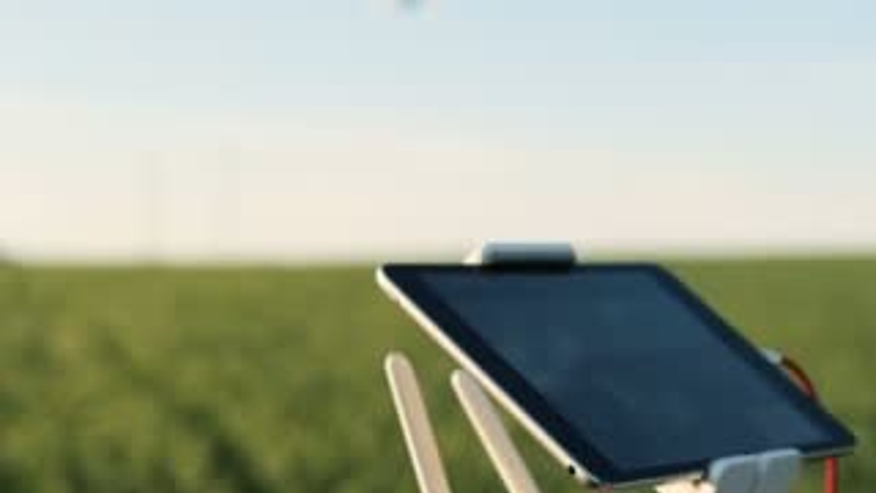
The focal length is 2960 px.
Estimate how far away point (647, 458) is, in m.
1.281
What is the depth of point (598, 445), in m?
1.258
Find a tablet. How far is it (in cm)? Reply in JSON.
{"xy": [614, 368], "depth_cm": 132.9}
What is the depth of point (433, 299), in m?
1.300
